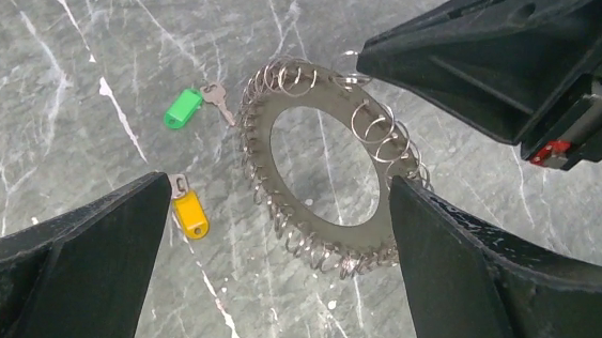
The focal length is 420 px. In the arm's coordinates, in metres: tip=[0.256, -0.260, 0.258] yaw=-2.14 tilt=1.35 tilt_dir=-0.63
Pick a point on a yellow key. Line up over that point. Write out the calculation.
Yellow key: at (190, 214)
Going straight down, the gripper lands at: (233, 280)
Error right in the image: about -0.043 m
Error up in the image: about 0.054 m
Image right, in the arm's axes = (cos(yaw), sin(yaw)) = (cos(-2.14), sin(-2.14)) = (-0.539, -0.842)
Image up, in the arm's axes = (-sin(yaw), cos(yaw)) = (0.842, -0.539)
Move = error right * image right + error up * image up = -0.043 * (-0.539, -0.842) + 0.054 * (0.842, -0.539) = (0.069, 0.007) m
Target = tip + move = (0.256, -0.260) + (0.069, 0.007) = (0.325, -0.253) m
Distance to move = sqrt(0.069^2 + 0.007^2) = 0.069 m
Lined up before moving (within 0.02 m)? 0.069 >= 0.02, so no
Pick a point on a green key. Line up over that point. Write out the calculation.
Green key: at (182, 108)
Going straight down, the gripper lands at: (233, 280)
Error right in the image: about -0.063 m
Error up in the image: about 0.158 m
Image right, in the arm's axes = (cos(yaw), sin(yaw)) = (cos(-2.14), sin(-2.14)) = (-0.539, -0.842)
Image up, in the arm's axes = (-sin(yaw), cos(yaw)) = (0.842, -0.539)
Move = error right * image right + error up * image up = -0.063 * (-0.539, -0.842) + 0.158 * (0.842, -0.539) = (0.167, -0.032) m
Target = tip + move = (0.256, -0.260) + (0.167, -0.032) = (0.423, -0.292) m
Distance to move = sqrt(0.167^2 + (-0.032)^2) = 0.170 m
Lined up before moving (within 0.02 m)? 0.170 >= 0.02, so no
